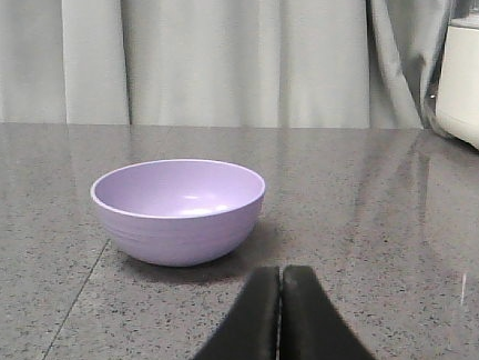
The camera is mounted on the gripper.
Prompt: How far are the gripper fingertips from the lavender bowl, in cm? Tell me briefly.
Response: From the end effector fingertips to the lavender bowl it is 26.9 cm.

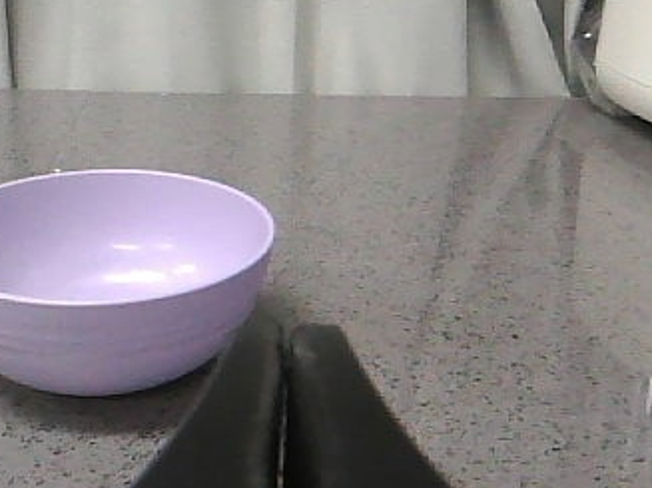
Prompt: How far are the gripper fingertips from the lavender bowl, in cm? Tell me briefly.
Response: From the end effector fingertips to the lavender bowl it is 32.9 cm.

